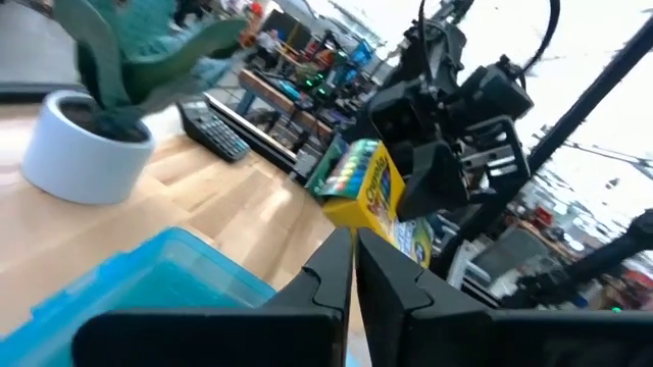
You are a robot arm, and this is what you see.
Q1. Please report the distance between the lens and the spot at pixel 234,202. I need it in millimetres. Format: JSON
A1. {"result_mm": 513}

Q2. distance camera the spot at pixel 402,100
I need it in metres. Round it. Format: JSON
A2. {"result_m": 0.32}

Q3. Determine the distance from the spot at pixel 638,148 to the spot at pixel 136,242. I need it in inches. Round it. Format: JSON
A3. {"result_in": 175}

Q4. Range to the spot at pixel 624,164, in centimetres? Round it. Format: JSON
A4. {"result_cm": 337}

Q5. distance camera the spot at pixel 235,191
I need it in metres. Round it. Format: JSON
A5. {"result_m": 0.55}

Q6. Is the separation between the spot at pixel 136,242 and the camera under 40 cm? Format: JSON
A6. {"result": true}

